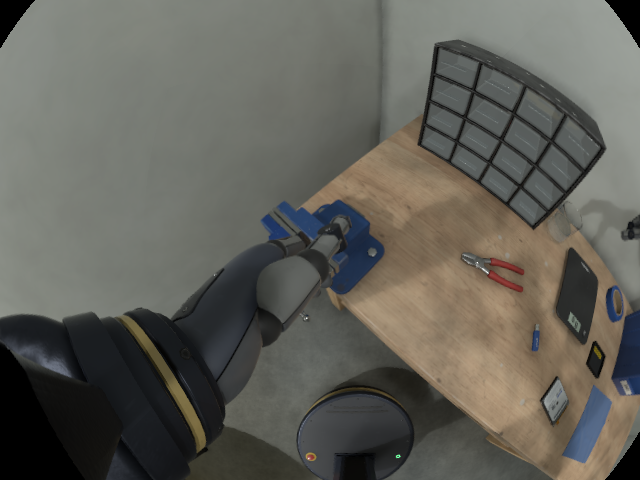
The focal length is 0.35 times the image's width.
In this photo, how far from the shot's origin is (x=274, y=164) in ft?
1.979

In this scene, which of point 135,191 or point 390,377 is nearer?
point 135,191

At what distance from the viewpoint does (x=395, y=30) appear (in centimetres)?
44.6

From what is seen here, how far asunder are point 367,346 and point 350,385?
24.3cm

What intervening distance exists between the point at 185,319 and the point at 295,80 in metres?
0.569

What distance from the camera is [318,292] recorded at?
0.656 feet

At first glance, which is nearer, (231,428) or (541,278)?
(541,278)

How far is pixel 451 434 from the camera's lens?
775 mm

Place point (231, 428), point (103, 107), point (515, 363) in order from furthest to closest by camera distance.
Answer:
point (231, 428)
point (515, 363)
point (103, 107)

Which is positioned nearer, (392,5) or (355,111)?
(392,5)

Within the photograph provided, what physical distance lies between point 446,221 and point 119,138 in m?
0.679

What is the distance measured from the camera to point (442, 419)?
2.749ft

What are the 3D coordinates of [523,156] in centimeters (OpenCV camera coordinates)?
(43.0, -17.6, 31.3)

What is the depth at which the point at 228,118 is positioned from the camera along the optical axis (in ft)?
1.354

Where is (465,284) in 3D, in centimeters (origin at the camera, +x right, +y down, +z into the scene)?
(28.5, 8.7, 37.0)

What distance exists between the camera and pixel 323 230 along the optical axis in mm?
153

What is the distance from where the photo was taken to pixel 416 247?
0.421 meters

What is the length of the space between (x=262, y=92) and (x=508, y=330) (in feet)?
2.393

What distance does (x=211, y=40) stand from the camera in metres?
0.262

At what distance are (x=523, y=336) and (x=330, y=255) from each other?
47.8 cm

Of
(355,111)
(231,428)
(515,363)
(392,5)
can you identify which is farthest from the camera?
(231,428)

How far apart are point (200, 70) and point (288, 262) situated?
429mm

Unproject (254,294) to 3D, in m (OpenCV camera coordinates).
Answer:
(-0.029, 0.024, 0.094)
